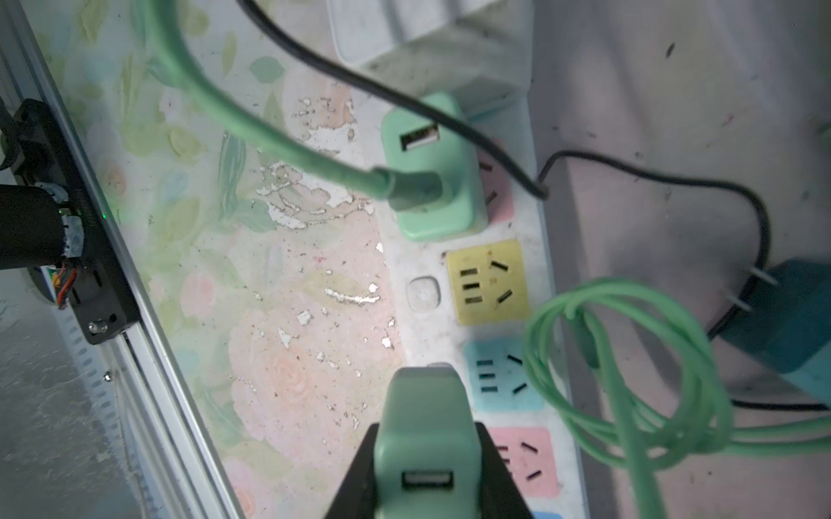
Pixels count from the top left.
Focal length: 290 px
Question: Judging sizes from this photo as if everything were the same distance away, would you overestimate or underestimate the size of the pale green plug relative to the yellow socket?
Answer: overestimate

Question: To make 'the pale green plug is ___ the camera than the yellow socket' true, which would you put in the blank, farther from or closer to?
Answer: closer to

